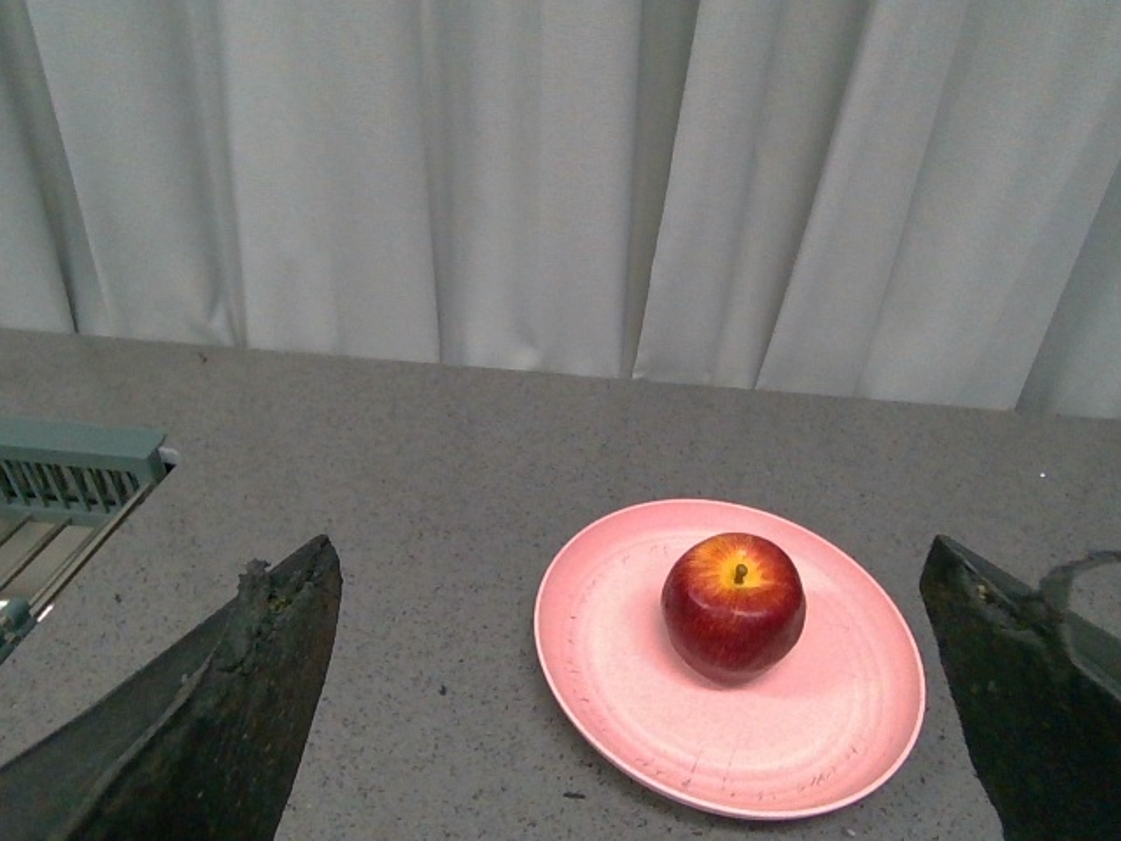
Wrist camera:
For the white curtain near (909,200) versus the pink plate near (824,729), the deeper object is the white curtain.
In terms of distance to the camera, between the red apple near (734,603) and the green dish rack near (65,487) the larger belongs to the green dish rack.
